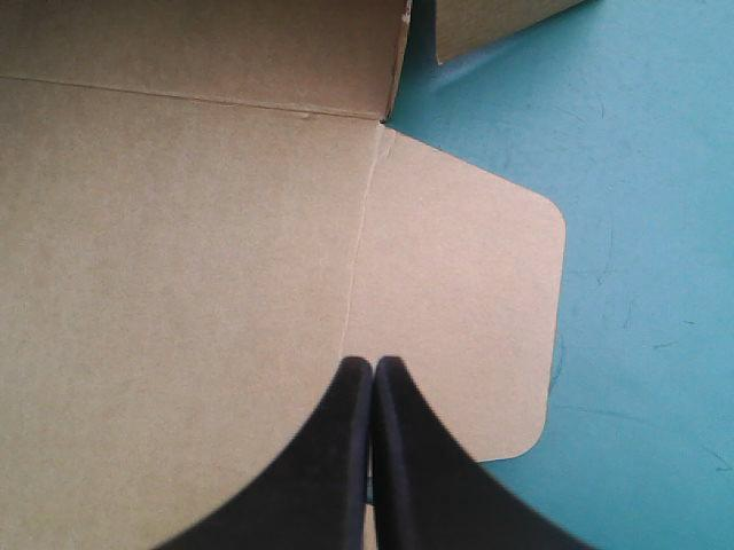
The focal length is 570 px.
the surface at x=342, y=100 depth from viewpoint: 30 cm
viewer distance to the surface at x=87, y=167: 31 cm
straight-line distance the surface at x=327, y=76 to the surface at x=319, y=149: 4 cm
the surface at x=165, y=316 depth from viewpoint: 29 cm
